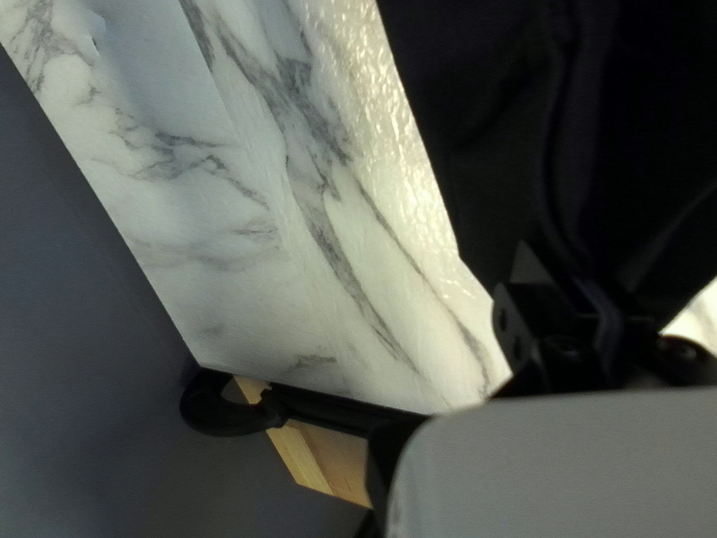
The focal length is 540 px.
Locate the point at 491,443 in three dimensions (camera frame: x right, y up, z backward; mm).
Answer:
(17, -23, -71)

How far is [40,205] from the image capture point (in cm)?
35.6

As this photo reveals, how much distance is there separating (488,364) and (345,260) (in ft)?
0.308

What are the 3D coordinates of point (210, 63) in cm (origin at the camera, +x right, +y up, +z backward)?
(-7.0, 9.7, -25.4)

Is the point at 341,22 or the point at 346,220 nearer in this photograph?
the point at 341,22

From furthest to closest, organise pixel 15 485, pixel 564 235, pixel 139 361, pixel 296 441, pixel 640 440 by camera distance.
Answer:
pixel 296 441 > pixel 139 361 > pixel 15 485 > pixel 564 235 > pixel 640 440

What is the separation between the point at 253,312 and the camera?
1.203ft

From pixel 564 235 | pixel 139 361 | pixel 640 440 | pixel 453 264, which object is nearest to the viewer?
pixel 640 440

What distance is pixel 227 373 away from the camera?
1.472 feet

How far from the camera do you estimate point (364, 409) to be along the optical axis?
1.214ft

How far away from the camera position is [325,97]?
0.236 metres

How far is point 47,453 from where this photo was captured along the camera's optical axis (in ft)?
1.206

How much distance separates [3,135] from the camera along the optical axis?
1.100ft

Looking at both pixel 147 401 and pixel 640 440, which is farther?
pixel 147 401

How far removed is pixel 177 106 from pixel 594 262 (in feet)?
0.743

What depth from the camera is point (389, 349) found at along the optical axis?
12.66 inches

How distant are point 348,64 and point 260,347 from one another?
231 mm

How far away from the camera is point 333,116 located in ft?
0.786

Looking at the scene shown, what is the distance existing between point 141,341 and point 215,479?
0.161 m

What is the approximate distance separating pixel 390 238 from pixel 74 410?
0.279 m

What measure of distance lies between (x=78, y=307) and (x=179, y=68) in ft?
0.680

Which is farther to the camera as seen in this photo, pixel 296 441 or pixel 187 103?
pixel 296 441

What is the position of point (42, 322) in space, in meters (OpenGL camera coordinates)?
(-0.219, -0.037, -0.361)
